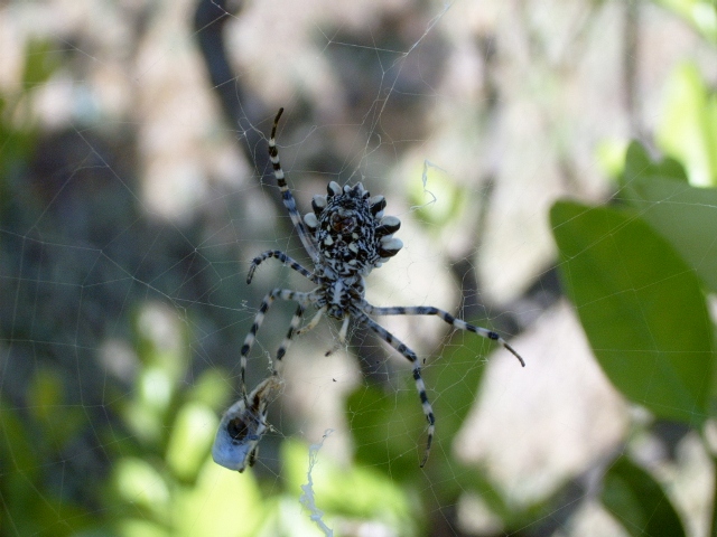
Along the camera's viewing axis, the spider at <345, 270> is 16.4 centimeters out.
Seen from the camera, of the green leaf at <638, 309> and pixel <33, 56> the further one is pixel <33, 56>.
Pixel <538, 160> has a depth from the camera of 21.2 centimeters.
From the lens, pixel <548, 275> is about 20.3 centimeters away.
In this image, the depth of pixel <590, 458> is roughly 20.2 centimeters.
